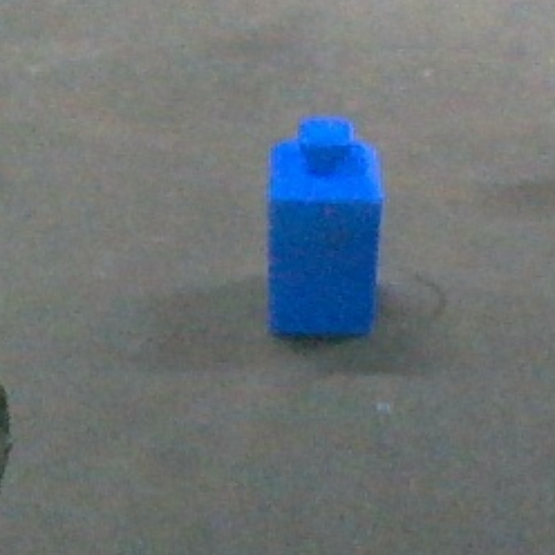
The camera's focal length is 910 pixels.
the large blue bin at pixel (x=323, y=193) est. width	4.5 cm.
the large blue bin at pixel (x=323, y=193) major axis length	9.5 cm.
